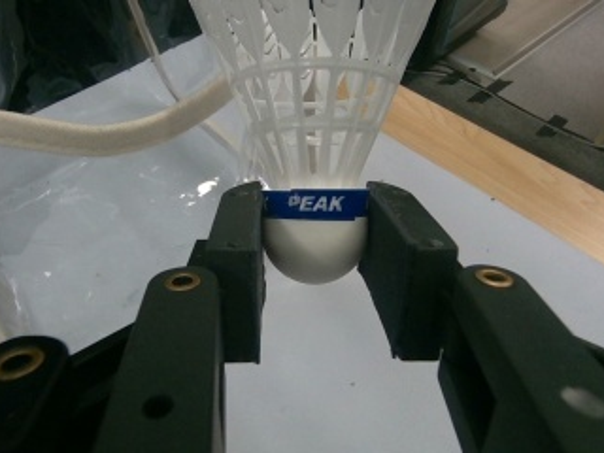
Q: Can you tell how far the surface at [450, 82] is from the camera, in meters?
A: 1.659 m
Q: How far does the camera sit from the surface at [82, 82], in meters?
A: 0.376 m
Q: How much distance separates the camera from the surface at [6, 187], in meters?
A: 0.367 m
